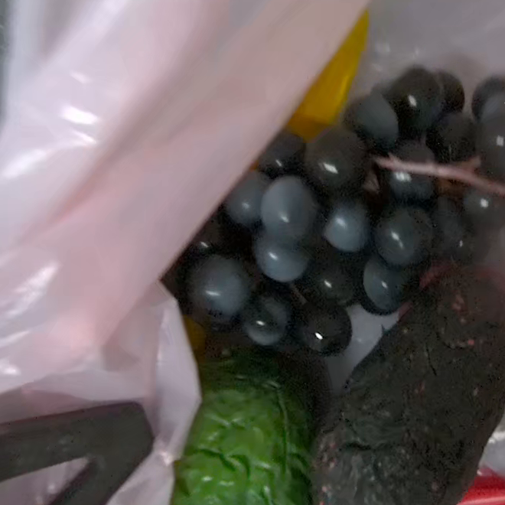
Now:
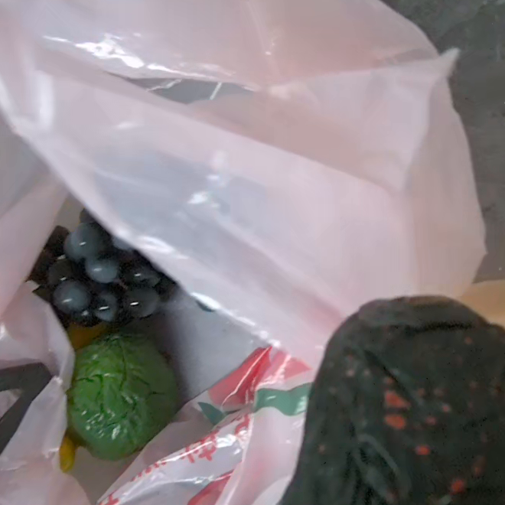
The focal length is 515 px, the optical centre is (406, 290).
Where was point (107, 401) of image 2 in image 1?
out of view
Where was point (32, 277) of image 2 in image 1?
[170, 258]
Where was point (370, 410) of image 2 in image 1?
moved
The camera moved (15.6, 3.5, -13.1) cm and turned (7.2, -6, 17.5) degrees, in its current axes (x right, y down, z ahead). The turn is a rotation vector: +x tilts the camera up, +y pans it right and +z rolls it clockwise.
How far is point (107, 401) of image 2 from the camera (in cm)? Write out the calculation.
Same point in image 1: out of view, so can't triangulate
Depth ≈ 28.2 cm
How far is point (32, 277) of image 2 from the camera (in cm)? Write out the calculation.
Same point in image 1: (170, 258)
Lens distortion: small
Corrected for the turn = (170, 258) rotated by (-7.2, 6, -17.5) degrees = (241, 384)
Disparity in x = 241 - 32 = 209 px
Pixels from centre = 241 - 406 = -165 px
Depth = (focal length × move right - pixels from centre × move ahead) / disparity = (515 × 15.6 - (-165) × (-13.1)) / 209 = (8034 - 2161.5) / 209 = 5872.5 / 209 = 28.1 cm
